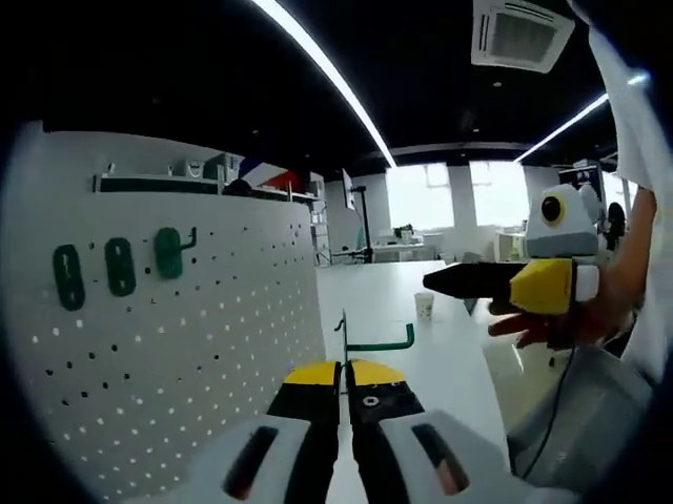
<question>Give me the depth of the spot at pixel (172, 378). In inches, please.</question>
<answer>5.3 in</answer>
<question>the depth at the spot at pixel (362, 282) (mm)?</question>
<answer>1321 mm</answer>
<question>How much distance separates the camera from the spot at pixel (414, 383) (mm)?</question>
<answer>392 mm</answer>
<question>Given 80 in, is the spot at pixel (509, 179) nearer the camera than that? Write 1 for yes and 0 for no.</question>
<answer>0</answer>
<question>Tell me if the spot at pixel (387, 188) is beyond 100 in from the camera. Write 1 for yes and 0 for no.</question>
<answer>1</answer>
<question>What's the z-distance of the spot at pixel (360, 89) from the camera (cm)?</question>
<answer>237.8 cm</answer>
